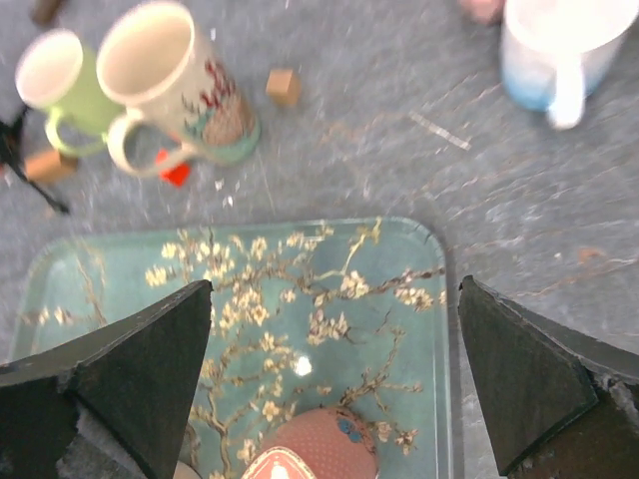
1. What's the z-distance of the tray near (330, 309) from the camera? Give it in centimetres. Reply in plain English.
About 38.0 cm.
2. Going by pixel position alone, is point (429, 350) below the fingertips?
Yes.
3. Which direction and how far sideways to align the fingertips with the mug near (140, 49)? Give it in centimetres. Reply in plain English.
Maybe 17.3 cm left.
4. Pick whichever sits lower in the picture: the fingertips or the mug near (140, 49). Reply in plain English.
In the picture, the fingertips appear lower than the mug near (140, 49).
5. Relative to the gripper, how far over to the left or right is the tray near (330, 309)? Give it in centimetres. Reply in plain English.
That's 0.6 cm left.
